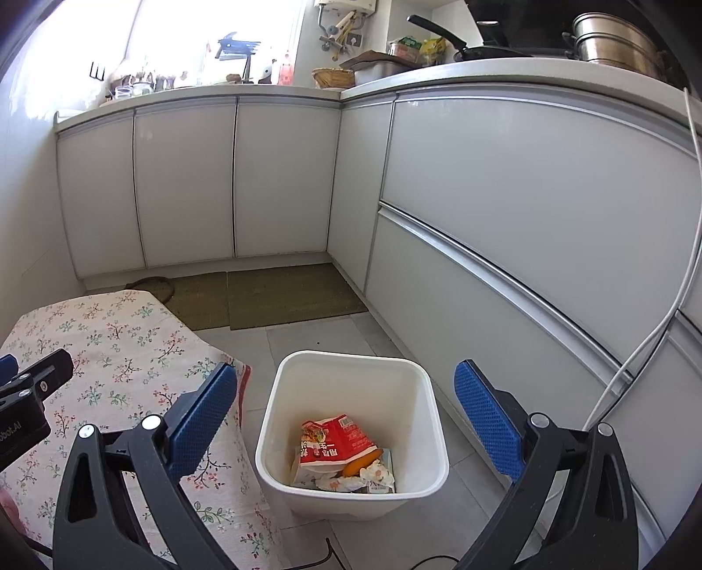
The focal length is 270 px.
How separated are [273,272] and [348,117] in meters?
0.698

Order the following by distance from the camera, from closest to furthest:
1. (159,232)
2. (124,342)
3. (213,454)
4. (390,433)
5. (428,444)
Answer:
(213,454) → (428,444) → (124,342) → (390,433) → (159,232)

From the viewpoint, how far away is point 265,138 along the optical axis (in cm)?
83.7

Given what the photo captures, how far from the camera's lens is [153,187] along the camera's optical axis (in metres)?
0.750

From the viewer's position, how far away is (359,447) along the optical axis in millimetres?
417

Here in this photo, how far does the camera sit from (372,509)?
28.5 centimetres

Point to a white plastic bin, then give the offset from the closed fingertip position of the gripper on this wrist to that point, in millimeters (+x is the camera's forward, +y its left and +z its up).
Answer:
(351,376), offset (282, -7, -100)

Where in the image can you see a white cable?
(635, 352)

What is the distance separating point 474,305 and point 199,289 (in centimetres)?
95.7

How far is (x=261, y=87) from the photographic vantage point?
713 millimetres

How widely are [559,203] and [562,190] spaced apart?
0.020 meters

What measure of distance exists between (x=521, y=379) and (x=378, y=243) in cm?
52.7

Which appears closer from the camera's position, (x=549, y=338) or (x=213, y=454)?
(x=213, y=454)

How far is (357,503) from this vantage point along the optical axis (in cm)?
25.2

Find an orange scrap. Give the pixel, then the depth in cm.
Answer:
(361, 466), 39.1 cm

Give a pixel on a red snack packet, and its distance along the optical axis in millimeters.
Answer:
(329, 444), 417 millimeters

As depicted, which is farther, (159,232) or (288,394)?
(159,232)

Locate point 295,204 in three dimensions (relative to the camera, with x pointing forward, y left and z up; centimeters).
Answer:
(102.1, 19.9, 33.9)

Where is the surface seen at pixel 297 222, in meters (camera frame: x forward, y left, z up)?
(1.064, 0.196, 0.276)

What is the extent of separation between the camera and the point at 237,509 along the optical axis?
0.185 metres

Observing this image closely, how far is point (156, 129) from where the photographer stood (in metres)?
0.644
